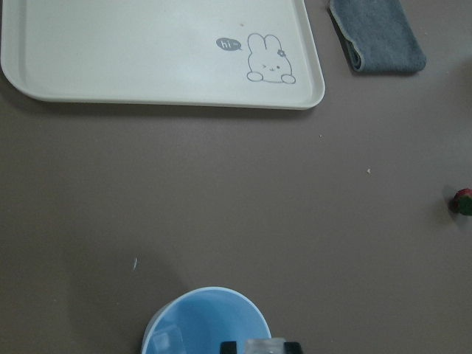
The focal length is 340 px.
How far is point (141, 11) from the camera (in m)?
0.335
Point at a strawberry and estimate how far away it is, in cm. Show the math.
Position in the image: (461, 204)
Endpoints: (461, 189), (461, 213)
Span in pixels = 213 - 189 = 24 px
Actual span ≈ 2.8 cm
Distance from the camera = focal length × actual span / span in pixels = 340 × 2.8 / 24 = 39.7 cm
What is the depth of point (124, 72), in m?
0.309
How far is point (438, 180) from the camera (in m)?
0.419
